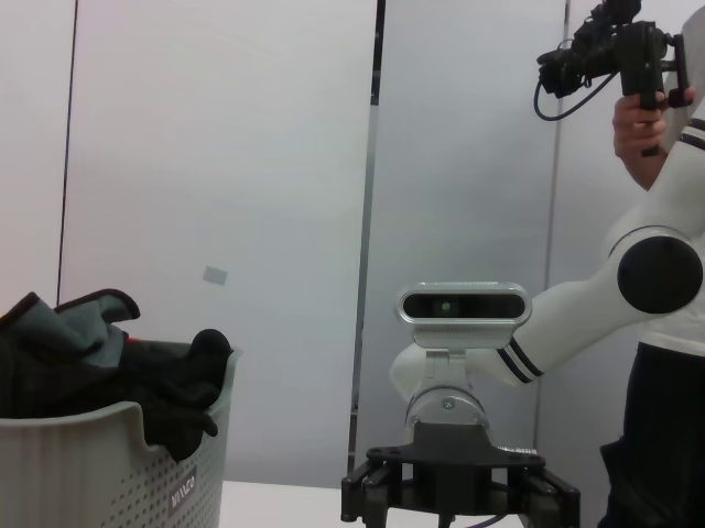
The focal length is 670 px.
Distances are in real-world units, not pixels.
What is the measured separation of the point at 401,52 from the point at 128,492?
71.4 centimetres

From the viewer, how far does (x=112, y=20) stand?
878 mm

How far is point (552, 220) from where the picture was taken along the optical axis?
98.8 cm

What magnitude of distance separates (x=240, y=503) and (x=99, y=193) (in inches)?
17.01

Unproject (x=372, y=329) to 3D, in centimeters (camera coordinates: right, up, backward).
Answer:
(3.9, -8.9, -95.5)

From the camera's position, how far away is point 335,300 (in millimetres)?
925

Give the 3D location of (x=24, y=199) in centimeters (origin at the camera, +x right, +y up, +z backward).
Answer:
(-39.3, 8.3, -83.2)

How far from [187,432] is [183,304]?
45.7cm

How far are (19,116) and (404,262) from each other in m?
0.531

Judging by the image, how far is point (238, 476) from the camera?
0.915m

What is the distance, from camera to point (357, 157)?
0.926 meters

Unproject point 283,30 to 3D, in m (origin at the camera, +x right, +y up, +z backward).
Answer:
(-0.083, 0.319, -0.907)

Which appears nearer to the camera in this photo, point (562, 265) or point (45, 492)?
point (45, 492)

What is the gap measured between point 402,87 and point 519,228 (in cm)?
26.4

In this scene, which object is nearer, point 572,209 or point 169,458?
point 169,458

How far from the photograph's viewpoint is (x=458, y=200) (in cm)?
96.6

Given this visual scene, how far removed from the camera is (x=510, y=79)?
971 mm

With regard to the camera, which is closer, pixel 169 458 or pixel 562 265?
pixel 169 458

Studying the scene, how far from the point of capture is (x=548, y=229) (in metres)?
0.988

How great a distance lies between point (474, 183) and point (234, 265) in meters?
0.362

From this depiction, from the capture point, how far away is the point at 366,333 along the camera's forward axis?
0.954 meters
